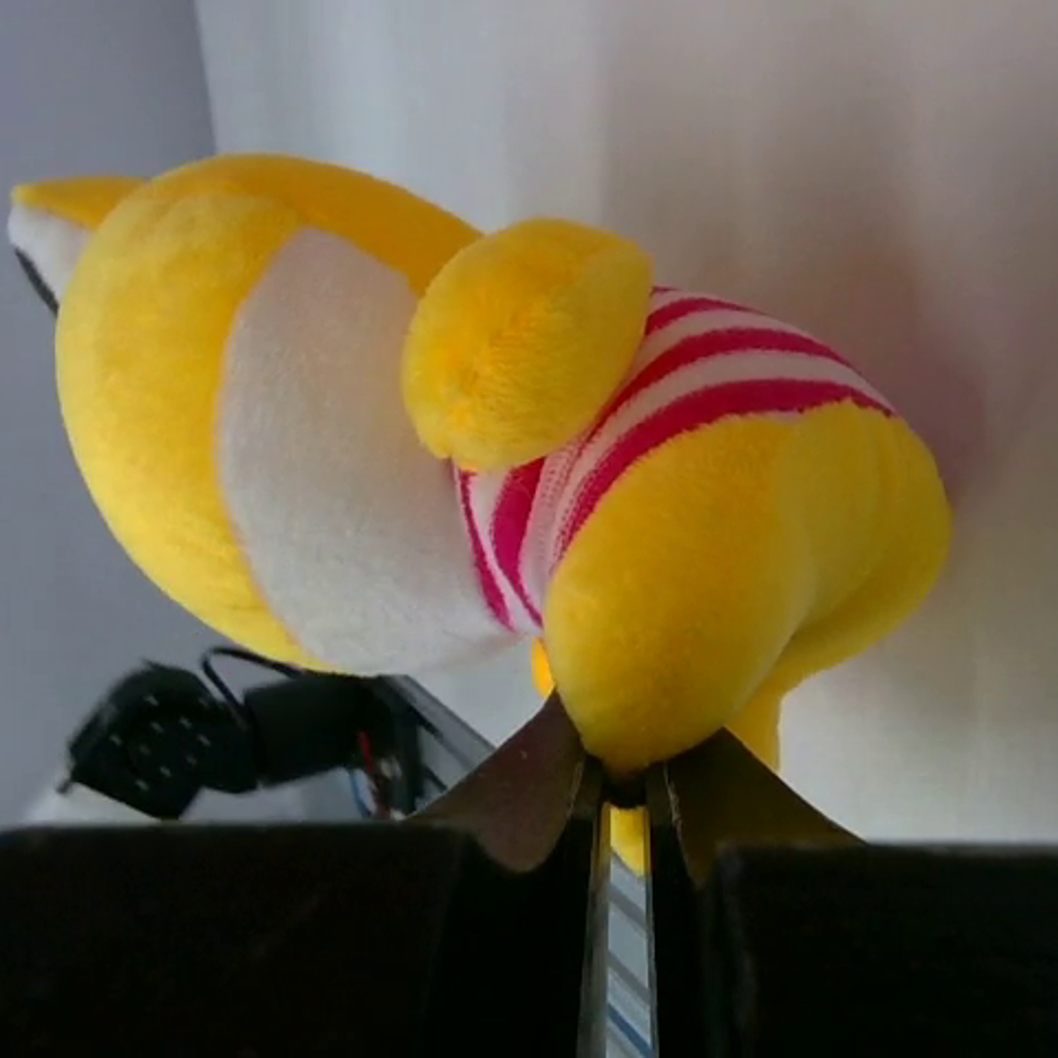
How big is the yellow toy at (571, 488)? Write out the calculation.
Physical span ~ 13.6 cm
Opposite edges: (60, 317), (913, 603)
Apparent span = sqrt((913 - 60)**2 + (603 - 317)**2) = 900 px
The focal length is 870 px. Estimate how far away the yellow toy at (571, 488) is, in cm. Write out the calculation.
Distance = focal length * physical span / apparent span = 870 * 13.6 / 900 = 13.1 cm
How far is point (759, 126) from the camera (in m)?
0.183
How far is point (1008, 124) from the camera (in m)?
0.137
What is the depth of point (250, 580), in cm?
13.0
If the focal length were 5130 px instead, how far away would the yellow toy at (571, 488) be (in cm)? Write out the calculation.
Distance = focal length * physical span / apparent span = 5130 * 13.6 / 900 = 77.5 cm
